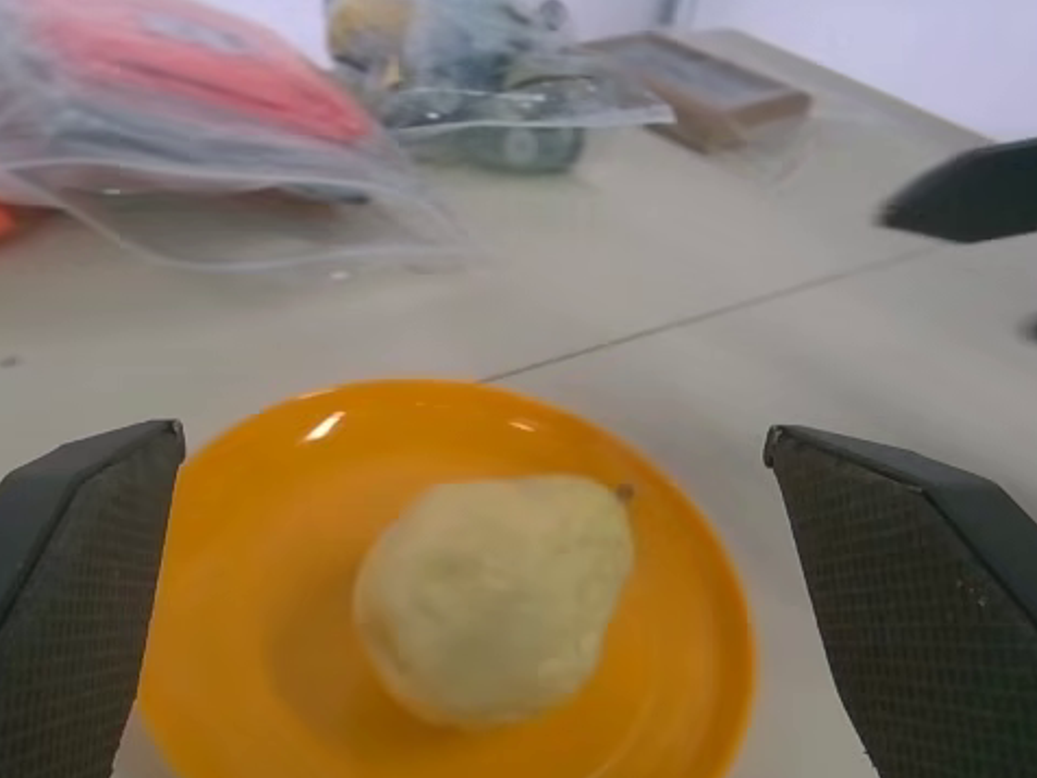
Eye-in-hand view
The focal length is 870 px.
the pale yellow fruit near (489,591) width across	71 mm.
